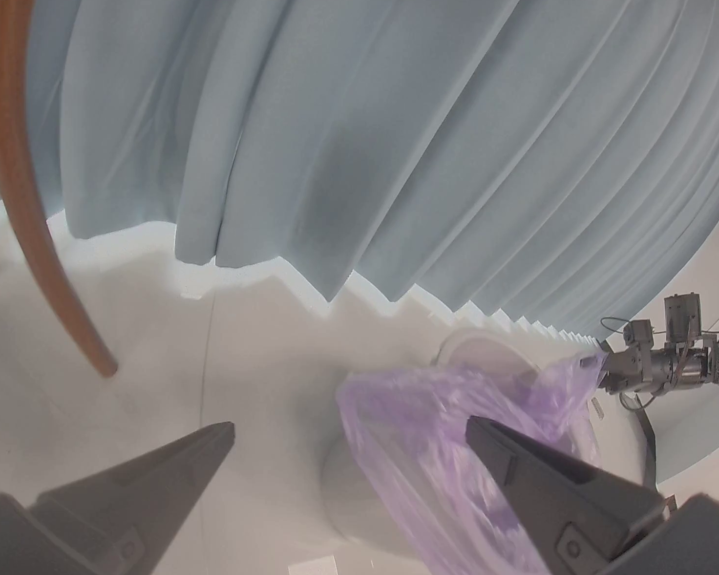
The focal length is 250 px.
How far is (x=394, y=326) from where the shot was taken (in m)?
0.559

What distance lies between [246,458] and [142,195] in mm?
416

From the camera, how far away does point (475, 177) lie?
1.309 ft

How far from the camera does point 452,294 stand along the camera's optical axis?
647mm

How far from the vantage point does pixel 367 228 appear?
37.3 centimetres

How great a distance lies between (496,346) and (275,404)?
0.292 meters

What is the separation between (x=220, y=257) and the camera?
1.219 feet

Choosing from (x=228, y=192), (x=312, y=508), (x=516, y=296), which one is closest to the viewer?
(x=312, y=508)

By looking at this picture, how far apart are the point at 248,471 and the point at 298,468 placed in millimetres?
64

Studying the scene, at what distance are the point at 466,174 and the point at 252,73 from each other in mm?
355

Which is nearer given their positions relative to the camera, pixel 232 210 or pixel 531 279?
pixel 232 210

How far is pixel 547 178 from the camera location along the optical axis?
44.5 centimetres

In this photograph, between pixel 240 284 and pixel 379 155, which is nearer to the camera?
pixel 379 155

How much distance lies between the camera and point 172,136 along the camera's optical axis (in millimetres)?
279

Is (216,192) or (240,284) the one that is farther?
(240,284)

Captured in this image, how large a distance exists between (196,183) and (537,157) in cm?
61.5

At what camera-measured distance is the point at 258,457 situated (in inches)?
10.18

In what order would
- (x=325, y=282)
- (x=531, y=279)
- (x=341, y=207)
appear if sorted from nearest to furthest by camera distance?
1. (x=341, y=207)
2. (x=325, y=282)
3. (x=531, y=279)

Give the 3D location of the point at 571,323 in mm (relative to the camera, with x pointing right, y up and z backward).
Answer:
(1161, -184, -1145)

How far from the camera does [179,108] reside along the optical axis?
25.6 centimetres

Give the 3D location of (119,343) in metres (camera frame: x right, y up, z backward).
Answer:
(-0.318, -0.072, -0.248)

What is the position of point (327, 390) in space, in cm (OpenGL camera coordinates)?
(-4.8, -16.0, -37.6)

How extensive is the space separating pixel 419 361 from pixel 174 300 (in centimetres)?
47.5
